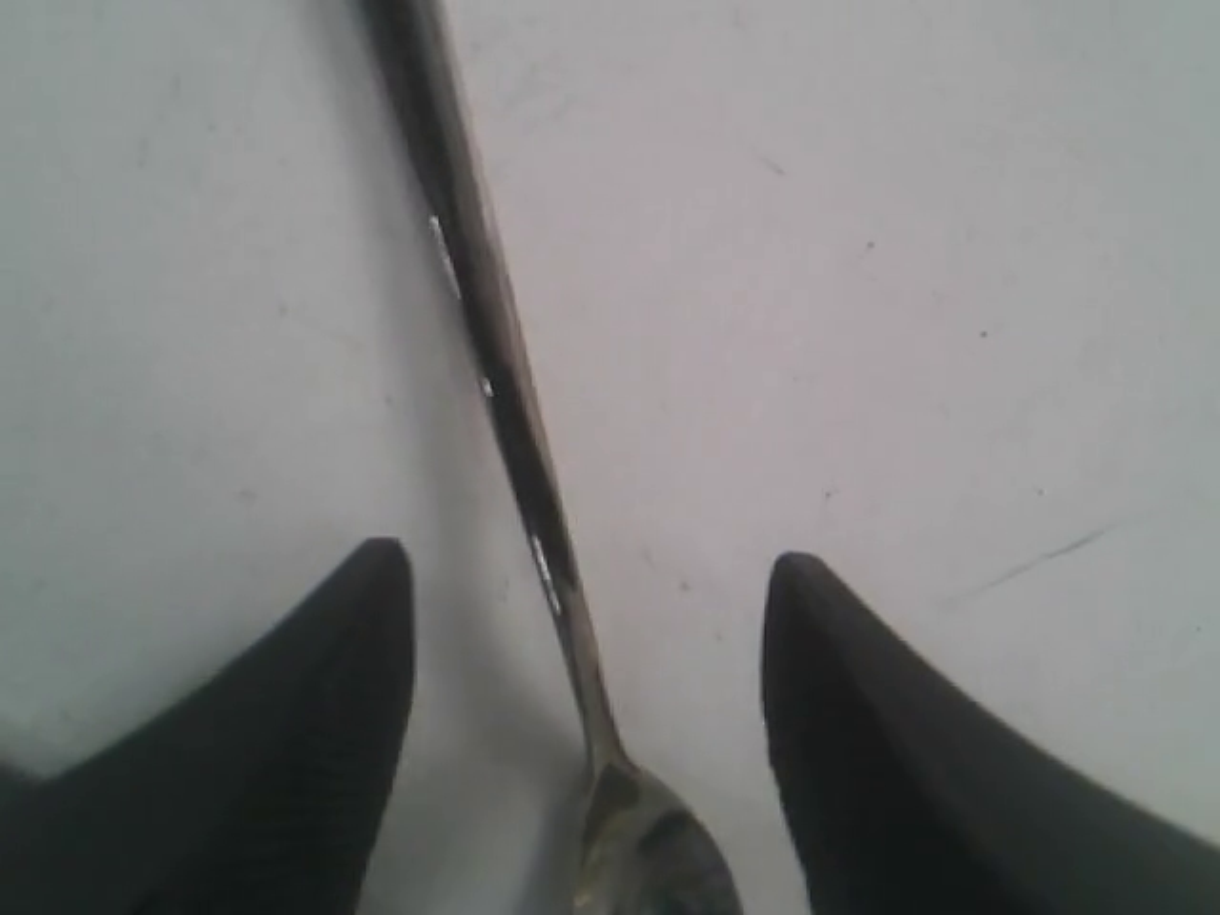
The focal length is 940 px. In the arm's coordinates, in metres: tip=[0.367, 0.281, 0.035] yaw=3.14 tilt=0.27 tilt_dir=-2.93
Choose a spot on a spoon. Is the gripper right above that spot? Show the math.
Spoon: at (508, 408)
Spot straight below the gripper: (554, 567)
Error right in the image ≈ -0.007 m
Error up in the image ≈ 0.026 m
Image right, in the arm's axes = (cos(yaw), sin(yaw)) = (cos(3.14), sin(3.14)) = (-1.000, 0.002)
Image up, in the arm's axes = (-sin(yaw), cos(yaw)) = (-0.002, -1.000)
Move = error right × image right + error up × image up = -0.007 × (-1.000, 0.002) + 0.026 × (-0.002, -1.000) = (0.007, -0.026) m
New position = tip + move = (0.367, 0.281) + (0.007, -0.026) = (0.374, 0.255) m
Distance to move = √(0.007² + (-0.026)²) = 0.027 m
Lined up (within 0.02 m)? 0.027 ≥ 0.02, so no
